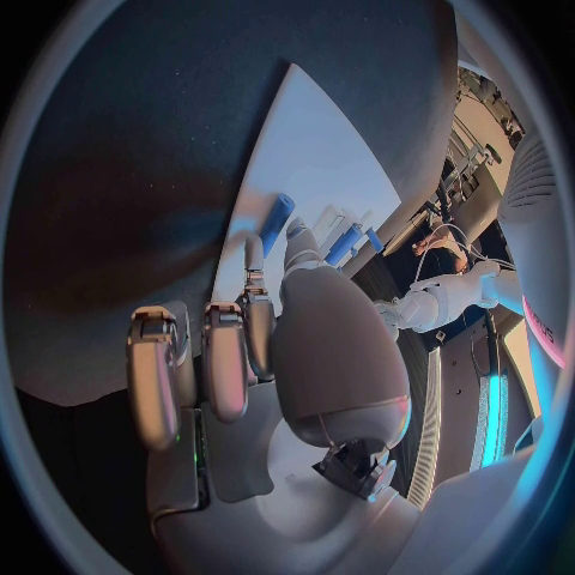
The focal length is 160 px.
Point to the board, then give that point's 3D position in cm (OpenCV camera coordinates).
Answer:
(312, 144), at (2.0, -7.8, 9.3)

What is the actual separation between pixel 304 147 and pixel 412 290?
0.434 meters

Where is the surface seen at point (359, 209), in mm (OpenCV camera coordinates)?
(111, -90, 209)

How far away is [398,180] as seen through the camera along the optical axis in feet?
0.684

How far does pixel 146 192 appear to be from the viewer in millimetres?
61

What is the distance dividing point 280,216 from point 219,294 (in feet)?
0.352

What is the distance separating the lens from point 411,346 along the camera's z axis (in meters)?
1.799

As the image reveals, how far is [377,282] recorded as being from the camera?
6.270 feet

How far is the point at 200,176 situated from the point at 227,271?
0.280 ft

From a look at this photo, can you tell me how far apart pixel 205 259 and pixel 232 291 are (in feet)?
0.219

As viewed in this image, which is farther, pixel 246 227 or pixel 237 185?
pixel 246 227

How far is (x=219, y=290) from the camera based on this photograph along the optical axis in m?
0.172

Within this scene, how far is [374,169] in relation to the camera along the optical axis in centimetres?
15.1

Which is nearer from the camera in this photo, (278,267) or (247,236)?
(247,236)

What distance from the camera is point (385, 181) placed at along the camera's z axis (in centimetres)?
18.7

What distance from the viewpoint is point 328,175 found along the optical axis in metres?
0.126

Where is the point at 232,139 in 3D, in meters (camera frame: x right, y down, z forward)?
(-0.026, -0.063, 0.070)

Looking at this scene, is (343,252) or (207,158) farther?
(343,252)
